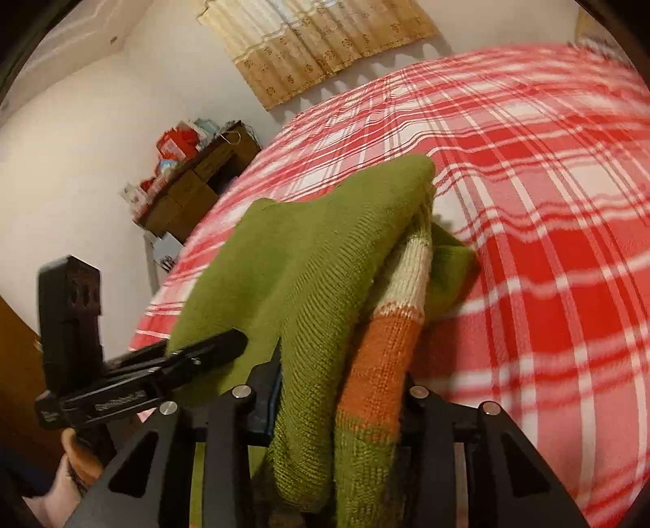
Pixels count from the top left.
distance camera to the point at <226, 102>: 1696 millimetres
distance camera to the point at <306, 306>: 90 millimetres
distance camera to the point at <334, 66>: 1295 millimetres
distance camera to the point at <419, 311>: 88 millimetres
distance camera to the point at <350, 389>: 73 millimetres
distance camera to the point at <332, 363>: 78 millimetres
